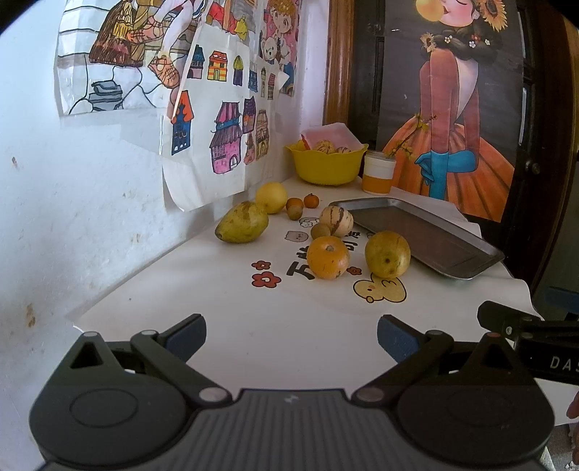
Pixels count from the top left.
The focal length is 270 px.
Is point 148,342 more than 6in from where the picture was taken? (yes/no) Answer: no
Is point 357,412 less than 1in away from where the picture was taken? (yes/no) Answer: no
please estimate depth for point 417,54
In inches, please. Answer: 27.7in
For point 136,266 and point 212,336, whose distance to the camera is larger? Answer: point 136,266
